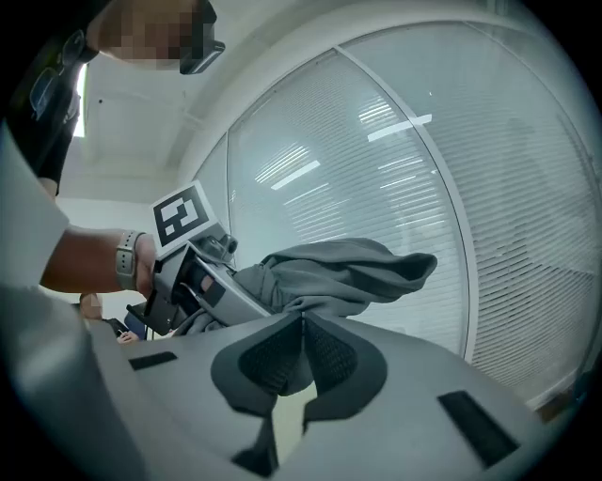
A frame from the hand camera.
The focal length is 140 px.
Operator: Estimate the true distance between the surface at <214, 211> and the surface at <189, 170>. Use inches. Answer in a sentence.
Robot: A string stretched from the surface at <214, 211> to the surface at <189, 170> would measure 48.8 in.
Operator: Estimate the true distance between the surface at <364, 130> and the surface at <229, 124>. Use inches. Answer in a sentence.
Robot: A string stretched from the surface at <364, 130> to the surface at <229, 124> would measure 44.3 in.
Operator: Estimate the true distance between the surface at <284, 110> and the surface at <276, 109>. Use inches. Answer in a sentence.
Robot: A string stretched from the surface at <284, 110> to the surface at <276, 109> would measure 3.6 in.
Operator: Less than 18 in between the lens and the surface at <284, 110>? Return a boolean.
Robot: false
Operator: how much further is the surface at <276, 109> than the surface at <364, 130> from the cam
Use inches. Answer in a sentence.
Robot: Along the optical axis, the surface at <276, 109> lies beyond the surface at <364, 130> by 10.2 in.
